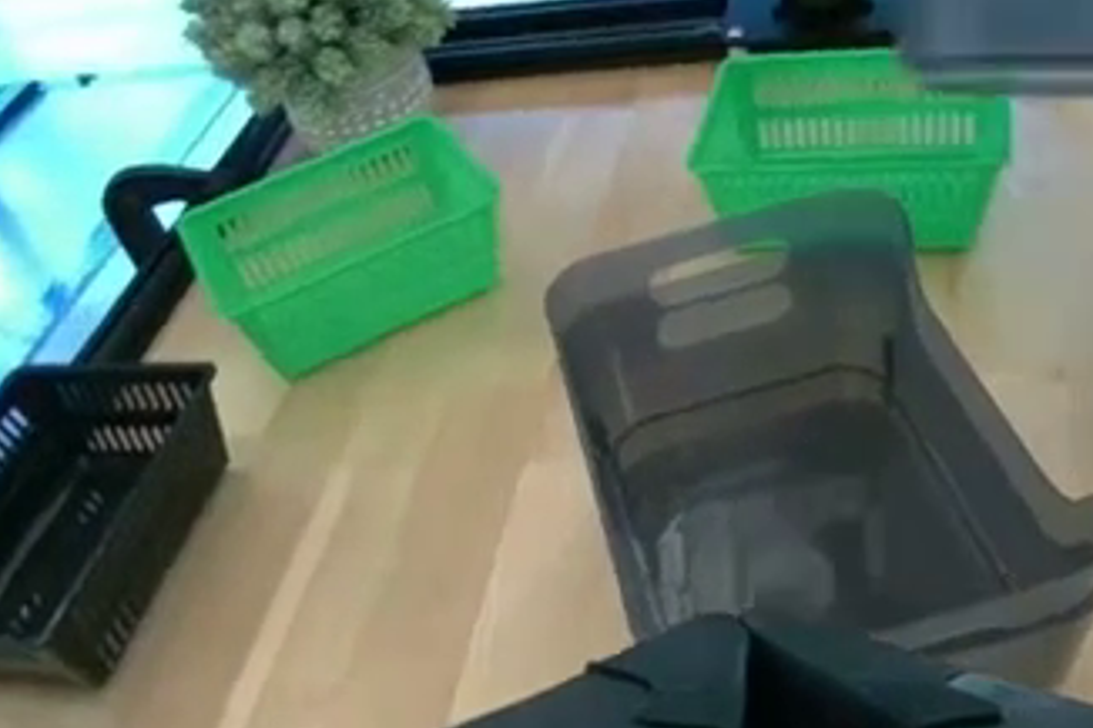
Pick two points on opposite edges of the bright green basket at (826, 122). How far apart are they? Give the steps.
Real span ≈ 16.3 cm
Opposite edges: (704, 116), (1005, 166)
Span in the image = √((1005 - 704)² + (166 - 116)²) = 305 px
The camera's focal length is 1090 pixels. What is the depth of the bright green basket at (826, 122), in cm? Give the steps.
Depth = focal length × real span / span in the image = 1090 × 16.3 / 305 = 58.3 cm
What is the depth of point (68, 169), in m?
3.189
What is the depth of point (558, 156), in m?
0.694
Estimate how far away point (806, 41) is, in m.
0.662
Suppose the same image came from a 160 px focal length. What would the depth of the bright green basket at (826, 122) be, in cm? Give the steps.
Depth = focal length × real span / span in the image = 160 × 16.3 / 305 = 8.6 cm
